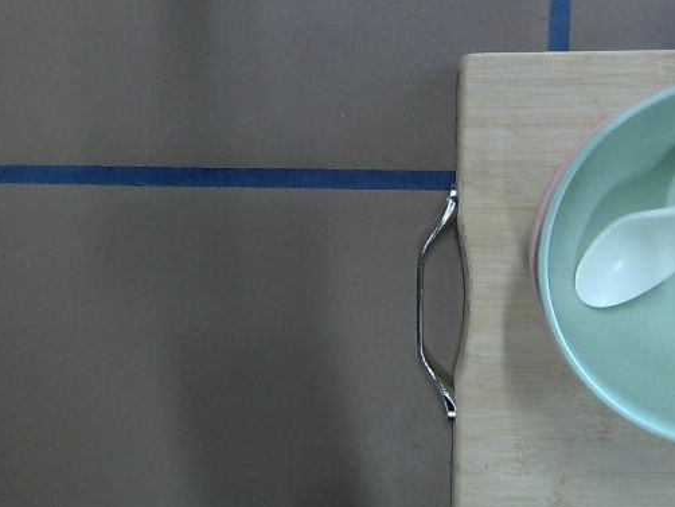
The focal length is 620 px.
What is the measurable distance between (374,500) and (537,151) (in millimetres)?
198

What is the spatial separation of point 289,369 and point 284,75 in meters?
0.151

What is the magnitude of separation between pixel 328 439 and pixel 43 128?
0.221m

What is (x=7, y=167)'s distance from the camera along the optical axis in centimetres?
32.7

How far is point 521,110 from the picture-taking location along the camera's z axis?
11.51 inches

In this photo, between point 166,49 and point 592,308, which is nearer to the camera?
point 592,308

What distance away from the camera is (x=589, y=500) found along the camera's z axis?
0.311 meters

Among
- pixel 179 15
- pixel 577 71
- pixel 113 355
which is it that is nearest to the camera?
pixel 577 71

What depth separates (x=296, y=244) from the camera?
1.053ft

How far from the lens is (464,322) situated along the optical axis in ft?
1.018

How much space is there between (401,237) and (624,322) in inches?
4.33

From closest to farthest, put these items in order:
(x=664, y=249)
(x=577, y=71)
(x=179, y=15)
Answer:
(x=664, y=249), (x=577, y=71), (x=179, y=15)

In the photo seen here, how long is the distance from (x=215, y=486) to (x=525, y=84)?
0.260 m

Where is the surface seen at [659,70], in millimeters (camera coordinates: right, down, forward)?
(150, -85, 286)

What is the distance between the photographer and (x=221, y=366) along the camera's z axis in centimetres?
33.1

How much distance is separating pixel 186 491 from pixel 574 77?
0.290m

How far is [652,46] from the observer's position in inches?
11.77

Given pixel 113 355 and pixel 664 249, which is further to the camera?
pixel 113 355

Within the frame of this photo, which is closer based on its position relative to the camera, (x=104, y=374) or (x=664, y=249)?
(x=664, y=249)

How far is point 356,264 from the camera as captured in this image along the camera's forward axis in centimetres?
32.0

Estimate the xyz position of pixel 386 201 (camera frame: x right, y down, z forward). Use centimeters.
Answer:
(2.5, -2.7, 31.5)

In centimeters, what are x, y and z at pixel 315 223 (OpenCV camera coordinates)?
(-1.1, -1.5, 31.9)

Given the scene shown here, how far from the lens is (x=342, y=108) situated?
312 mm
